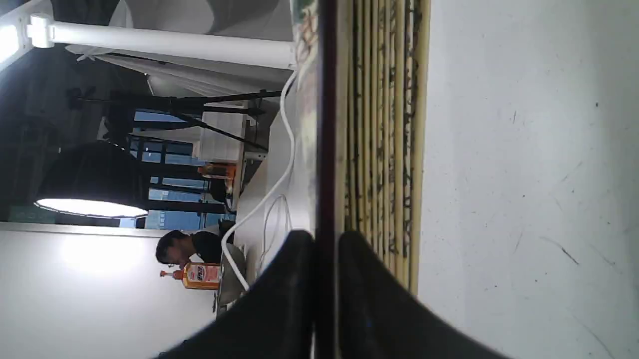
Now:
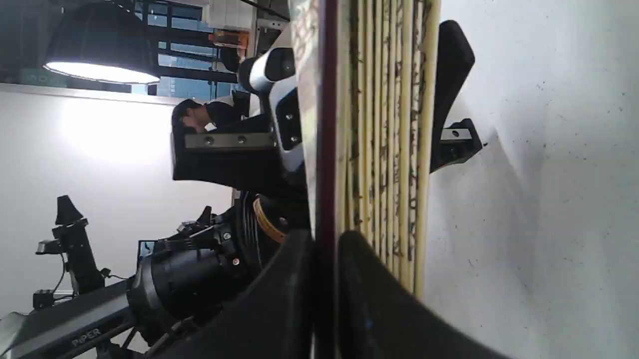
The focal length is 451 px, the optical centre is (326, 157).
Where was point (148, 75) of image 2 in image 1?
[137, 208]
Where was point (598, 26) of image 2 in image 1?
[442, 140]
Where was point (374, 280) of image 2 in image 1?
on the gripper
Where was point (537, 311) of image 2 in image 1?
out of view
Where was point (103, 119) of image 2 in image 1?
[87, 254]
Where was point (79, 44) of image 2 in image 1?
[71, 181]
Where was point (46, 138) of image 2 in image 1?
[27, 276]
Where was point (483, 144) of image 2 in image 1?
hidden
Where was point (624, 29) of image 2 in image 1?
[453, 141]
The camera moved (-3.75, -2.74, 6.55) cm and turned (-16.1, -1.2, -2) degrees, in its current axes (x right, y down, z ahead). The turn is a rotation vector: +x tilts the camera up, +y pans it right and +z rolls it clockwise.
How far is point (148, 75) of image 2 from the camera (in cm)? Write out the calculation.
Same point in image 1: (137, 208)
Lens distortion: small
Corrected for the turn = (137, 208) rotated by (16.1, 1.2, 2) degrees = (147, 74)
Parallax in x = 147 - 148 = -1 px, too small to triangulate
Depth ≈ 346.8 cm
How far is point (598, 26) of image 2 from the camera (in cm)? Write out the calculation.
Same point in image 1: (442, 140)
Lens distortion: small
Corrected for the turn = (442, 140) rotated by (16.1, 1.2, 2) degrees = (461, 12)
Parallax in x = 461 - 598 = -137 px
Pixels from centre = 461 - 326 = 135 px
Depth = (focal length × move right - pixels from centre × move ahead) / parallax = (451 × (-3.75) - 135 × 6.55) / (-137) = (-1691.25 - 884.25) / (-137) = -2575.5 / (-137) = 18.8 cm
